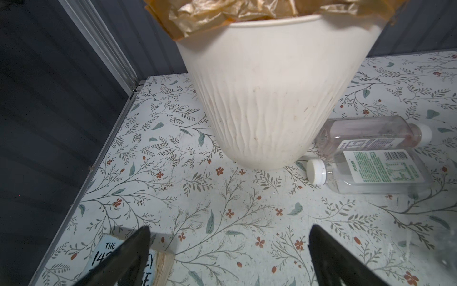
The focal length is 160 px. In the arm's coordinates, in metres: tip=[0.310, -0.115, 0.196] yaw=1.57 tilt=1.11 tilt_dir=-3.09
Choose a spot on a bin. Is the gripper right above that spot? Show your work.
Bin: pixel (259, 99)
Where the gripper would land: (242, 255)
Offset right in the image: about 0.033 m
Offset up in the image: about 0.115 m
Image right, in the arm's axes = (cos(yaw), sin(yaw)) = (cos(1.57), sin(1.57)) = (0.001, 1.000)
Image up, in the arm's axes = (-sin(yaw), cos(yaw)) = (-1.000, 0.001)
Move = offset right * image right + offset up * image up = 0.033 * (0.001, 1.000) + 0.115 * (-1.000, 0.001) = (-0.115, 0.033) m
Goal = tip + move = (0.310, -0.115) + (-0.115, 0.033) = (0.195, -0.082) m
Distance to move = sqrt((-0.115)^2 + 0.033^2) = 0.120 m
Lined up (within 0.02 m)? 0.120 >= 0.02, so no
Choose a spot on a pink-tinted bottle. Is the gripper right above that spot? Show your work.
Pink-tinted bottle: pixel (365, 129)
Where the gripper would land: (242, 255)
Offset right in the image: about 0.213 m
Offset up in the image: about 0.154 m
Image right, in the arm's axes = (cos(yaw), sin(yaw)) = (cos(1.57), sin(1.57)) = (0.001, 1.000)
Image up, in the arm's axes = (-sin(yaw), cos(yaw)) = (-1.000, 0.001)
Move = offset right * image right + offset up * image up = 0.213 * (0.001, 1.000) + 0.154 * (-1.000, 0.001) = (-0.154, 0.213) m
Goal = tip + move = (0.310, -0.115) + (-0.154, 0.213) = (0.156, 0.098) m
Distance to move = sqrt((-0.154)^2 + 0.213^2) = 0.263 m
Lined up (within 0.02 m)? 0.263 >= 0.02, so no
